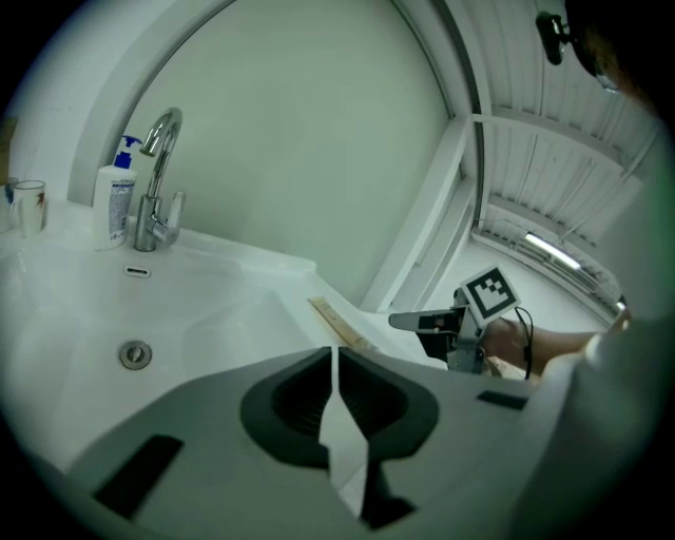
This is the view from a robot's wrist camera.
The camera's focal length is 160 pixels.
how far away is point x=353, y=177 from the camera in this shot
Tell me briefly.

Point x=353, y=177 is at a depth of 691 mm.

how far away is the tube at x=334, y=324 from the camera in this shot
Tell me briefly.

The tube at x=334, y=324 is at a depth of 357 mm.

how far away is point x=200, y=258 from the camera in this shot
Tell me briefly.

Point x=200, y=258 is at a depth of 301 mm.

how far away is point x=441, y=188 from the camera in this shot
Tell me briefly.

Point x=441, y=188 is at a depth of 1056 mm.

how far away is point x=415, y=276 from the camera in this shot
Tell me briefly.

Point x=415, y=276 is at a depth of 2027 mm.

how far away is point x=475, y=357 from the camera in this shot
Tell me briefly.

Point x=475, y=357 is at a depth of 147 mm.

